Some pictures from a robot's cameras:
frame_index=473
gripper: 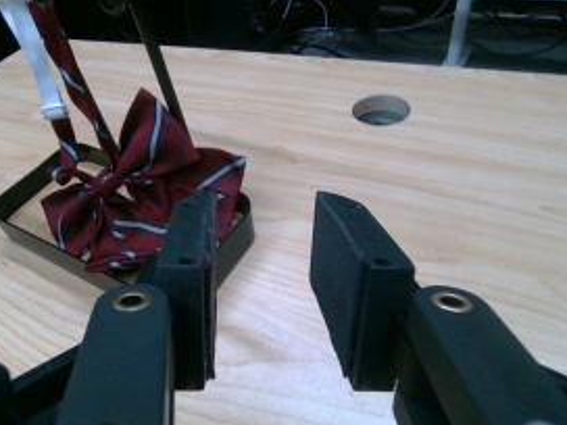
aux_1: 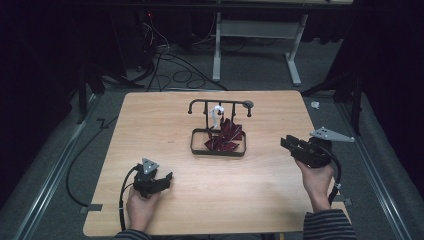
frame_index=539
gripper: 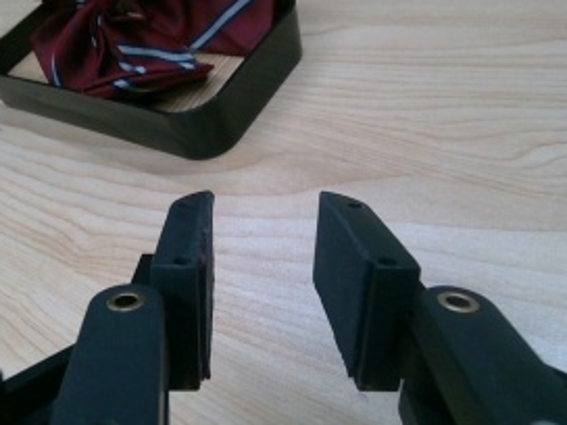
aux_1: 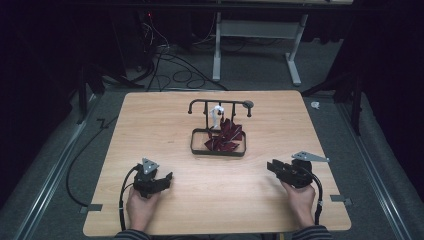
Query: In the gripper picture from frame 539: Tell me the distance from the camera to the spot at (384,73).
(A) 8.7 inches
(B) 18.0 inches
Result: A
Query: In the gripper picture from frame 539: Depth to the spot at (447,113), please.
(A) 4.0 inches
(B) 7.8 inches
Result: B
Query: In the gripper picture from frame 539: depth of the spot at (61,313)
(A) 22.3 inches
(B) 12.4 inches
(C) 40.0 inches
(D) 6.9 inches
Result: D
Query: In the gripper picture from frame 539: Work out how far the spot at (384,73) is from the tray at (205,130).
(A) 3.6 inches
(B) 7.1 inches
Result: A
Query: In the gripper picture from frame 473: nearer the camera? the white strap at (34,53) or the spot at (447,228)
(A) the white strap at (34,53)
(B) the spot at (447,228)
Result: A
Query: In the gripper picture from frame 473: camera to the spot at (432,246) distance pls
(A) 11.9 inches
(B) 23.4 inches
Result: A
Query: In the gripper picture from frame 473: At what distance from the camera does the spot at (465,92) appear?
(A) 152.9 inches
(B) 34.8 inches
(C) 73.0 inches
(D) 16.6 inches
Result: D
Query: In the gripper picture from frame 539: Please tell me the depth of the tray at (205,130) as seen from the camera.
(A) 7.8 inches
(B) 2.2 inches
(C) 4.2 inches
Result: A
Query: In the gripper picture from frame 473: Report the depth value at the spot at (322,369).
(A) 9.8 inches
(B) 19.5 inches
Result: A
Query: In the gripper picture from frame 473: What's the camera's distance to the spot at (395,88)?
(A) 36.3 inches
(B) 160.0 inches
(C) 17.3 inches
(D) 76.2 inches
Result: C
